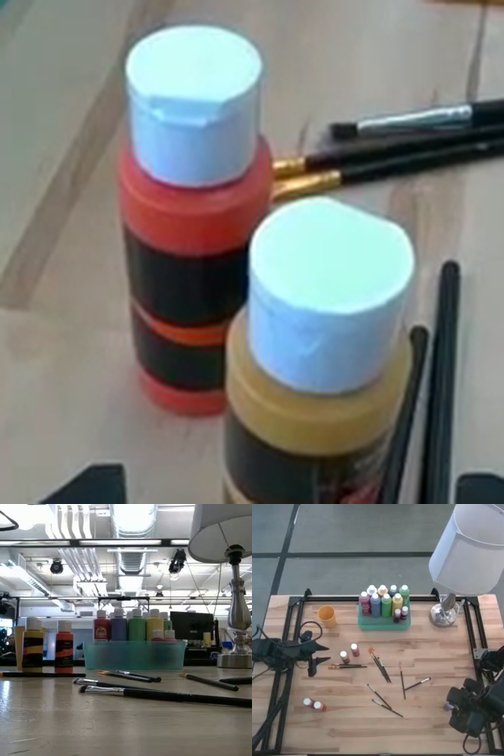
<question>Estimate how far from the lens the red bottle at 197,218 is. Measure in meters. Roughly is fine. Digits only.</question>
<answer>0.20</answer>
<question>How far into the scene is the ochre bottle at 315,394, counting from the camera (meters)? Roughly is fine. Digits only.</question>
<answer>0.17</answer>
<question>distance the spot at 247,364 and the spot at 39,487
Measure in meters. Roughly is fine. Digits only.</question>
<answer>0.09</answer>
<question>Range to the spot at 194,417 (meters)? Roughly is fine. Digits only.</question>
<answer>0.25</answer>
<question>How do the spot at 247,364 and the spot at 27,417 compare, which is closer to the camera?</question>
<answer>spot at 247,364</answer>
